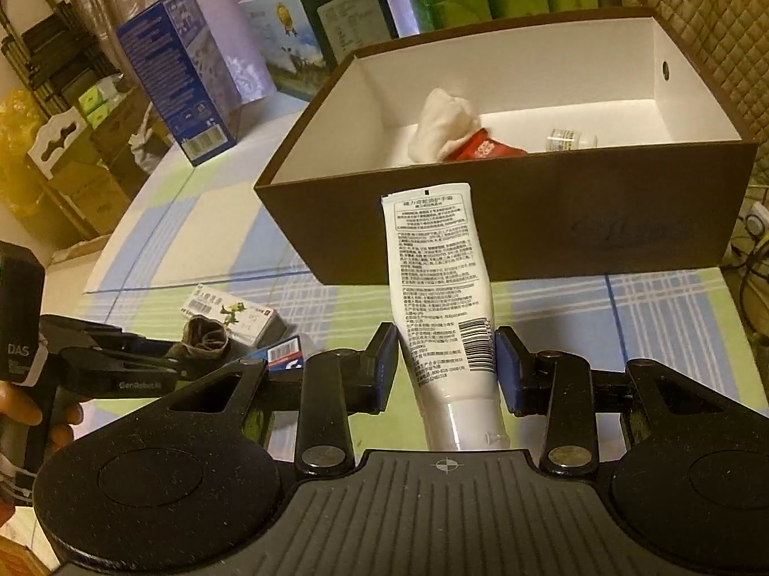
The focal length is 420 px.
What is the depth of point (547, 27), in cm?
39.1
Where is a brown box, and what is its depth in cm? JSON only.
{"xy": [654, 199], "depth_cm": 23.8}
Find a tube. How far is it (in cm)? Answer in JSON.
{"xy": [439, 280], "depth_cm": 15.5}
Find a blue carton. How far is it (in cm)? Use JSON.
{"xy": [171, 47], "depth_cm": 48.1}
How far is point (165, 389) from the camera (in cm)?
21.9
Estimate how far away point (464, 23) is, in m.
0.483
